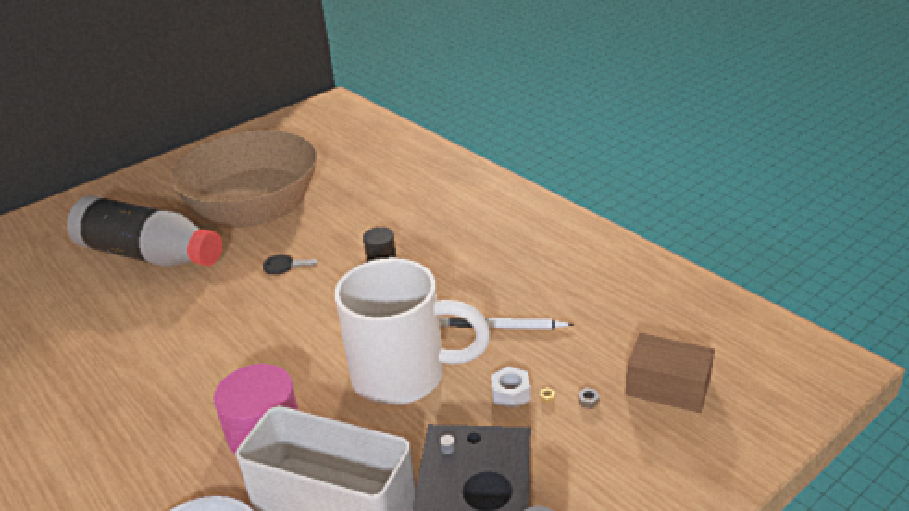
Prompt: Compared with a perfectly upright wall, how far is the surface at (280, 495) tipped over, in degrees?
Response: 0 deg

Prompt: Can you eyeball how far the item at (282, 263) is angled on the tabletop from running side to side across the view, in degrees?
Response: 20 deg

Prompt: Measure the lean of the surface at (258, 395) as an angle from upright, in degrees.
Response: 90 deg

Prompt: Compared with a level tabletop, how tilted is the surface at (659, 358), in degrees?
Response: 0 deg

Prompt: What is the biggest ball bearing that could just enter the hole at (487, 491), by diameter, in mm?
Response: 29 millimeters

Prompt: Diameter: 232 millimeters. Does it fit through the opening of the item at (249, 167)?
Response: no

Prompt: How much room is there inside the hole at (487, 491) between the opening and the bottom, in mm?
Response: 24 millimeters

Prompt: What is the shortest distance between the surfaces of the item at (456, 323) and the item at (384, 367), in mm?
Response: 20 millimeters

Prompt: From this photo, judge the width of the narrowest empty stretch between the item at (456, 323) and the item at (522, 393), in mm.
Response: 56 millimeters

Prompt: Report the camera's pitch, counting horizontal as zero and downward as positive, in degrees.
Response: 35 deg

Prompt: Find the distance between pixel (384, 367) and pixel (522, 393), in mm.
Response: 97 millimeters

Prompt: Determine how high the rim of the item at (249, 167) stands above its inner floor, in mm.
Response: 35 millimeters

